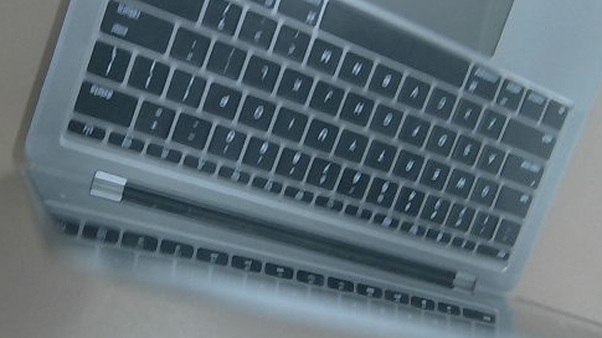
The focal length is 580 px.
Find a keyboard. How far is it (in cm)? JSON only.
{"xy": [235, 75], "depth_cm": 28.9}
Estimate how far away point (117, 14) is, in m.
0.266
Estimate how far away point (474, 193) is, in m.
0.350
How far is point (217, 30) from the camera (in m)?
0.281
